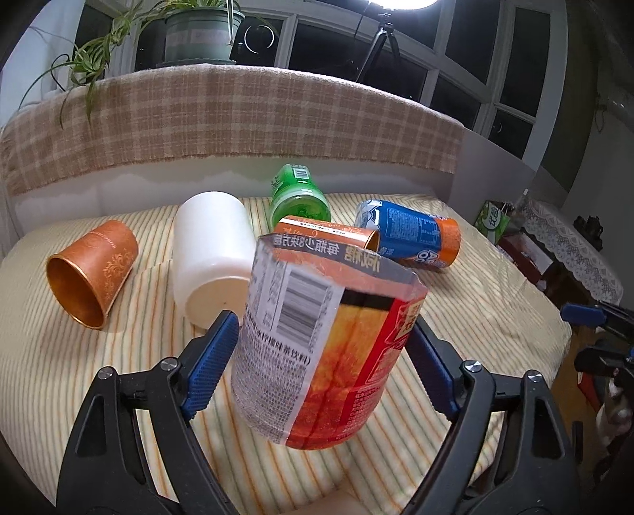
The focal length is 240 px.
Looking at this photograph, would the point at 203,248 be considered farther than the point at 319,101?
No

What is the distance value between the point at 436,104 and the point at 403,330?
64.10 inches

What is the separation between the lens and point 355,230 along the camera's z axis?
0.187 meters

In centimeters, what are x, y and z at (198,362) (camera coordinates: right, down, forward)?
(-4.3, 4.1, 7.4)

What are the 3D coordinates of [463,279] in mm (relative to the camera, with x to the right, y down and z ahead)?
(188, 37, 276)

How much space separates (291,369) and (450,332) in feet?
0.638

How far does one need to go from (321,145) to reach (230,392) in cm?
34.0

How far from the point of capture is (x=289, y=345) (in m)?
0.075

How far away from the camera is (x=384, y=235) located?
0.792 feet

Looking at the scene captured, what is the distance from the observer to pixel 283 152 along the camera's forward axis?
0.335m

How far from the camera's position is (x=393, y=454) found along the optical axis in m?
0.112

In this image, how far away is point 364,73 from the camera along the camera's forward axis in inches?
13.92

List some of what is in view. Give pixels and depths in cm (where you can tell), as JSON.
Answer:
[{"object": "orange-red labelled cup", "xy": [321, 349], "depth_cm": 7.3}, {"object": "green cup", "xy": [299, 196], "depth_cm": 23.6}, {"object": "copper cup", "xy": [93, 273]}, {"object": "white cup", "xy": [212, 258], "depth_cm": 13.8}]

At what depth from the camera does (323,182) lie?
0.393 m

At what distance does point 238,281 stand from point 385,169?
0.379 meters

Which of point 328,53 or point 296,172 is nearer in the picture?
point 296,172

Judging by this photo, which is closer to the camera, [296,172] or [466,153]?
[296,172]

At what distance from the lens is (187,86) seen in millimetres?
221
